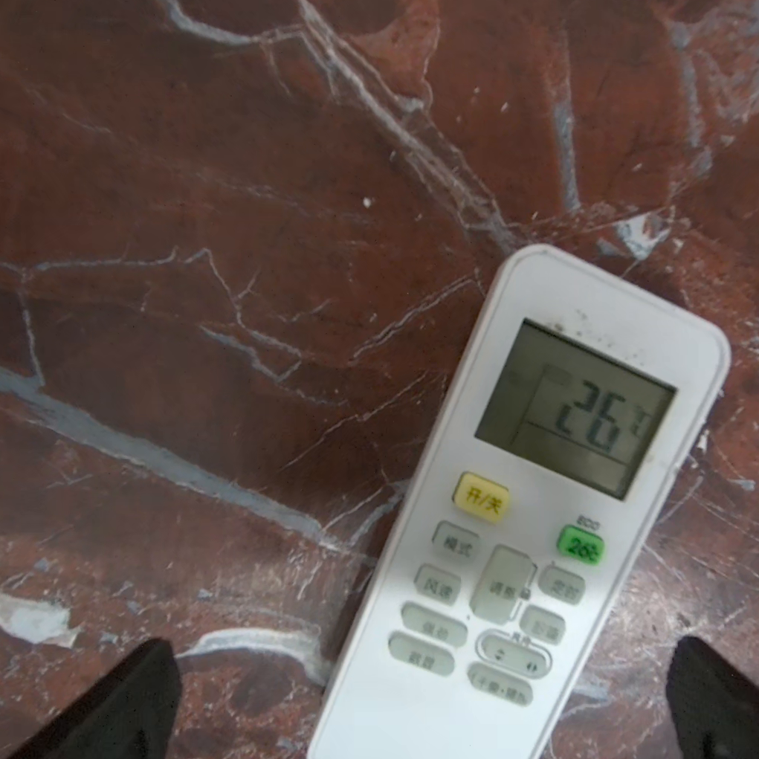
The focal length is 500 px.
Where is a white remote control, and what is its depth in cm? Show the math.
Position in the image: (591, 372)
Endpoints: (405, 501), (617, 595)
Size in pixels = √((617 − 405)² + (595 − 501)²) = 232 px
Actual size ≈ 5.5 cm
Distance from the camera = focal length × actual size ÷ size in pixels = 500 × 5.5 ÷ 232 = 11.9 cm
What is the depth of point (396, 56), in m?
0.113
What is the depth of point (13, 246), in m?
0.116
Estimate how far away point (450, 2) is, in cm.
11.1
